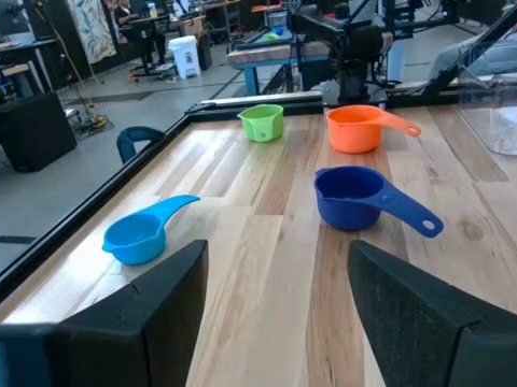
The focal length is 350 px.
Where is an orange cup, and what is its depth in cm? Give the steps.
Position in the image: (352, 133)
Opposite edges: (329, 132), (412, 122)
Apparent span = √((412 - 329)² + (132 - 122)²) = 84 px
Real span ≈ 12.1 cm
Distance = focal length · real span / apparent span = 350 · 12.1 / 84 = 50.4 cm
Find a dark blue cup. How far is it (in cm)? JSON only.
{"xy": [346, 209], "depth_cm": 36.3}
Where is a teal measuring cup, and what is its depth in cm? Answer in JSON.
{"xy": [139, 251], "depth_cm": 37.2}
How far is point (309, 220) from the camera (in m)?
0.412
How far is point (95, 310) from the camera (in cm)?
6.3
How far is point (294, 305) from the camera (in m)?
0.306
